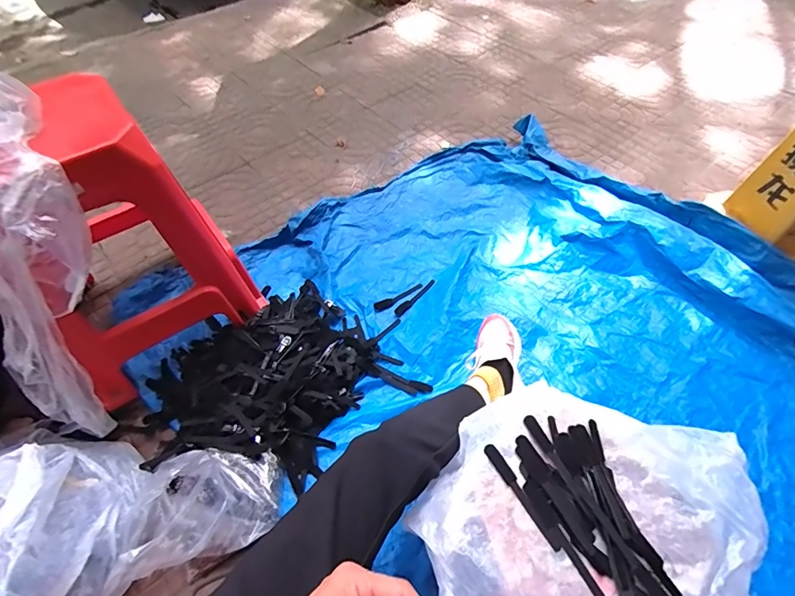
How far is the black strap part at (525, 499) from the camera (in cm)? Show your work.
Edges: (486, 445), (560, 549)
True size ≈ 16.4 cm
Apparent size = √((560 − 486)² + (549 − 445)²) = 128 px
Focal length ≈ 430 px
Depth = focal length × true size ÷ apparent size = 430 × 16.4 ÷ 128 = 55.1 cm
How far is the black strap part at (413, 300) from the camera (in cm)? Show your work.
Edges: (395, 315), (434, 280)
True size ≈ 12.9 cm
Apparent size = √((434 − 395)² + (315 − 280)²) = 52 px
Depth = focal length × true size ÷ apparent size = 430 × 12.9 ÷ 52 = 106.7 cm
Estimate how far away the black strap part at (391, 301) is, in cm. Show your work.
Edges: (373, 308), (421, 287)
True size ≈ 13.0 cm
Apparent size = √((421 − 373)² + (308 − 287)²) = 52 px
Depth = focal length × true size ÷ apparent size = 430 × 13.0 ÷ 52 = 107.5 cm
